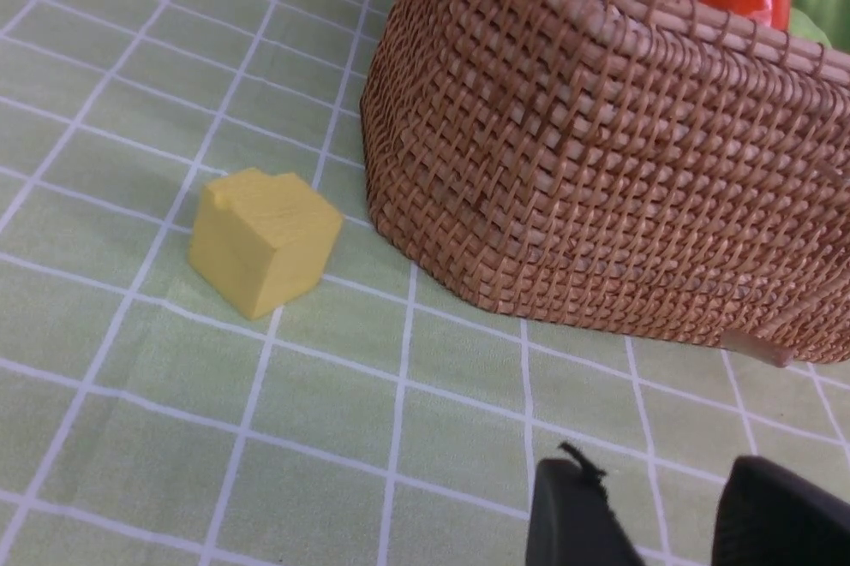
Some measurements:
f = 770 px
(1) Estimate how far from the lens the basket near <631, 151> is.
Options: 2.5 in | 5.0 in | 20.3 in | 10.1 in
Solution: 10.1 in
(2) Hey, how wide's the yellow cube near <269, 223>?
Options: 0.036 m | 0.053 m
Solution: 0.053 m
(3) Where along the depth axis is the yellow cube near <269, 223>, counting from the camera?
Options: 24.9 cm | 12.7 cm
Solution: 24.9 cm
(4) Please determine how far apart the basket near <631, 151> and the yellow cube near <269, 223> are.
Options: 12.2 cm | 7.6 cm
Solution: 12.2 cm
